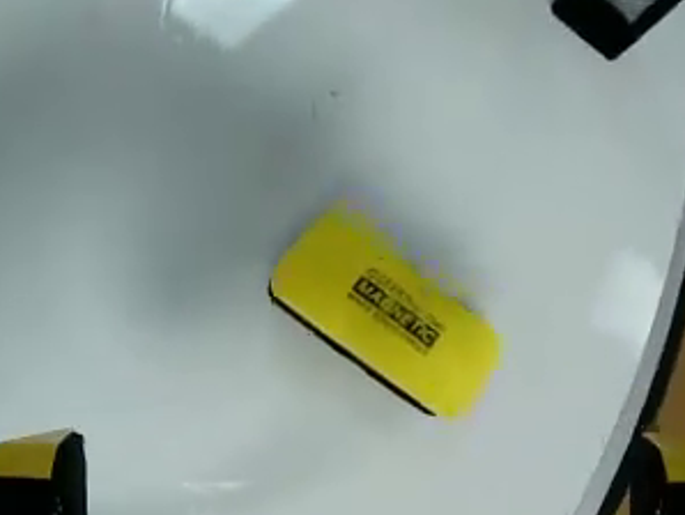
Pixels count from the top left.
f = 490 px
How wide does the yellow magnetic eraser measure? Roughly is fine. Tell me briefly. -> About 2 inches.
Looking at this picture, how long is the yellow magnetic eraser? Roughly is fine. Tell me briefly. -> Looks like 4 inches.
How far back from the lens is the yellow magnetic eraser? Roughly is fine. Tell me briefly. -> Estimated at 9 inches.
